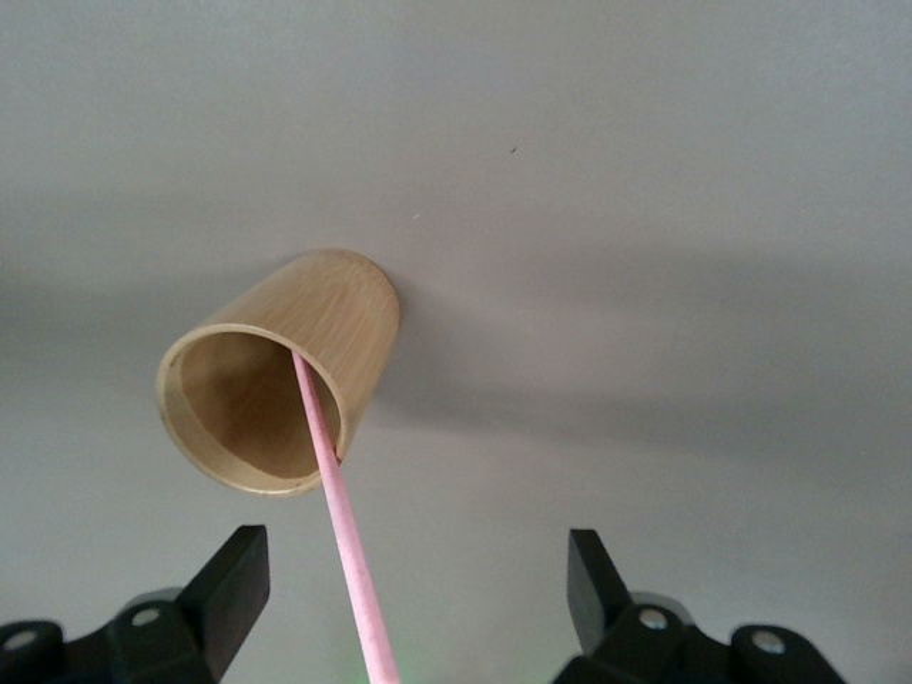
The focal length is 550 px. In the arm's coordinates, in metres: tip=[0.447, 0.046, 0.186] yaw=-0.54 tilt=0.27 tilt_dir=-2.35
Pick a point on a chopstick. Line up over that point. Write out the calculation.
Chopstick: at (346, 550)
Going straight down, the gripper lands at: (458, 327)
Gap right in the picture: about -0.031 m
Gap up in the picture: about -0.026 m
Picture right, in the arm's axes = (cos(yaw), sin(yaw)) = (cos(-0.54), sin(-0.54)) = (0.858, -0.514)
Picture up, in the arm's axes = (-sin(yaw), cos(yaw)) = (0.514, 0.858)
Move = gap right * picture right + gap up * picture up = -0.031 * (0.858, -0.514) + (-0.026) * (0.514, 0.858) = (-0.040, -0.006) m
Target = tip + move = (0.447, 0.046) + (-0.040, -0.006) = (0.407, 0.040) m
Length of the move = sqrt((-0.040)^2 + (-0.006)^2) = 0.040 m
Lined up before moving (within 0.02 m)? 0.040 >= 0.02, so no
